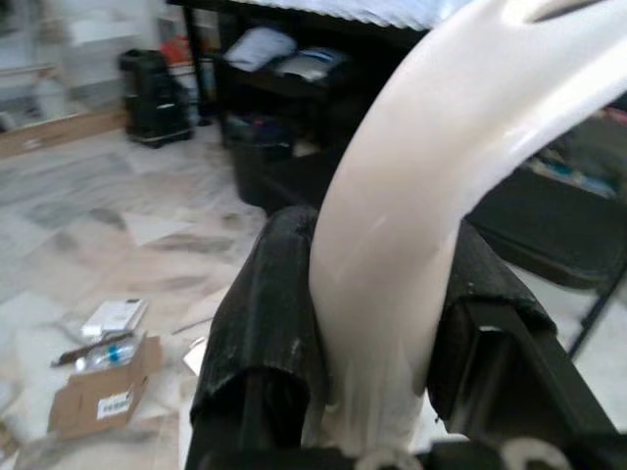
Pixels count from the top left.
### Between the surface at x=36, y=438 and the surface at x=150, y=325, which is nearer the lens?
surface at x=36, y=438

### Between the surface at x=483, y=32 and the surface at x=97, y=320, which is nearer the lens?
surface at x=483, y=32

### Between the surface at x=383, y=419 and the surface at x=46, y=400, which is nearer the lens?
surface at x=383, y=419

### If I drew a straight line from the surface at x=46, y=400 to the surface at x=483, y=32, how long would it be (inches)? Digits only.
44.6

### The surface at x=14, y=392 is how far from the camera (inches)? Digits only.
36.1

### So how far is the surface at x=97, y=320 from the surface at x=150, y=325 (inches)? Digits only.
5.2

